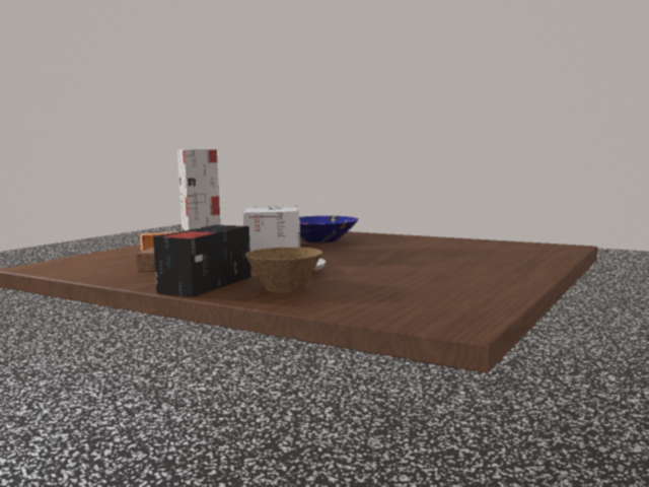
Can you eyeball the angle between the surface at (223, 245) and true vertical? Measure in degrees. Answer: 0
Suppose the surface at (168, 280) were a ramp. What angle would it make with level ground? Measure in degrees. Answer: 90
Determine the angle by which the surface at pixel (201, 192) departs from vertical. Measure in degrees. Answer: 0
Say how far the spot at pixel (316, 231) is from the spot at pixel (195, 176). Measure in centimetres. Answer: 28
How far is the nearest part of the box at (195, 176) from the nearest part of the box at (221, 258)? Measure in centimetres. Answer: 20
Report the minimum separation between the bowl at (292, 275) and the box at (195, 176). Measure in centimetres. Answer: 30
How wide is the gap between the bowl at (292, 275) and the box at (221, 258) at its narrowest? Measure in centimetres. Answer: 4
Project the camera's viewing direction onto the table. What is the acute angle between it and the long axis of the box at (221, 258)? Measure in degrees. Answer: 27
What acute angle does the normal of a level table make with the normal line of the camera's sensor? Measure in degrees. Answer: 81
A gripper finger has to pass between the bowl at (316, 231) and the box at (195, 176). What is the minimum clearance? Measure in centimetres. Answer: 15
